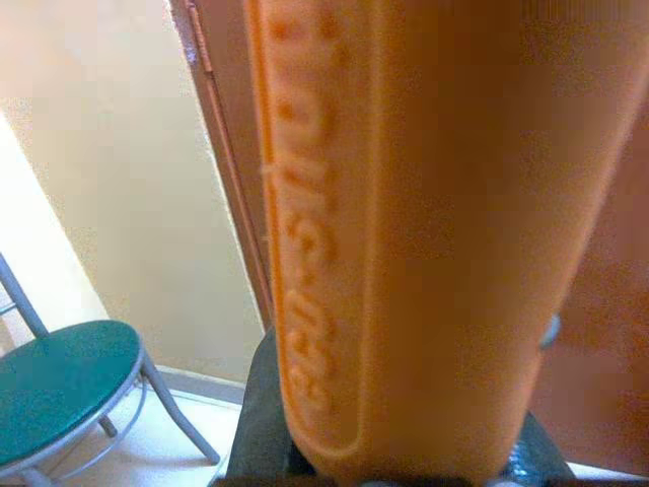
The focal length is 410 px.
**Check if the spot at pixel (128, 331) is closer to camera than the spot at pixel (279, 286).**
no

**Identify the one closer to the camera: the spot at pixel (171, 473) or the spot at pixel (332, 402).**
the spot at pixel (332, 402)

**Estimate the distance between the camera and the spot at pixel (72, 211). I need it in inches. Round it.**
37 inches

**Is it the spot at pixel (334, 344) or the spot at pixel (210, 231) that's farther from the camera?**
the spot at pixel (210, 231)

